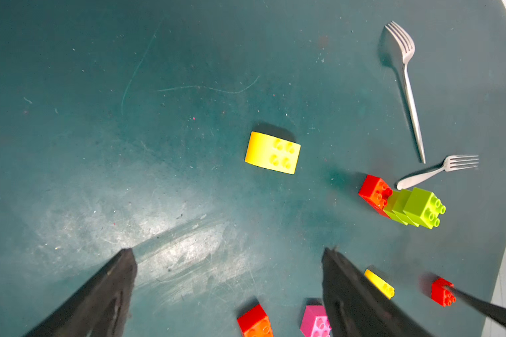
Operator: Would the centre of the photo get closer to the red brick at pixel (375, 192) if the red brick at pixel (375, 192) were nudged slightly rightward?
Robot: no
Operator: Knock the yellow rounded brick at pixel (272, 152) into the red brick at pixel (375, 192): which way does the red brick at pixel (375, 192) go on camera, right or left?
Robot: right
